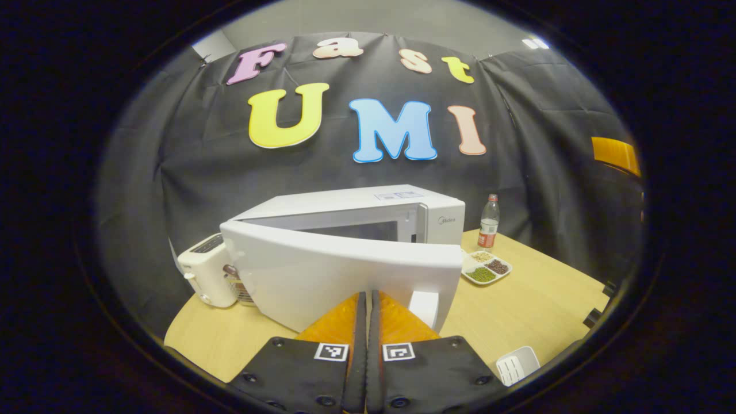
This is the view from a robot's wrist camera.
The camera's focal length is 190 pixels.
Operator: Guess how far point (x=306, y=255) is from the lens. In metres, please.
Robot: The depth is 0.167 m.
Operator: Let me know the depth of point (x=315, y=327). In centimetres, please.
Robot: Looks like 8.8 cm.
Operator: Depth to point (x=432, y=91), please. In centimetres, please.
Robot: It's roughly 72.0 cm from the lens.
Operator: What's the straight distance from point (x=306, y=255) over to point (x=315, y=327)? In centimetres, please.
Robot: My estimate is 9.0 cm.
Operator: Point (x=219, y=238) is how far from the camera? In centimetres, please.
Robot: I'd estimate 42.0 cm.
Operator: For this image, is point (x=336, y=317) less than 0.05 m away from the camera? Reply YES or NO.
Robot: NO
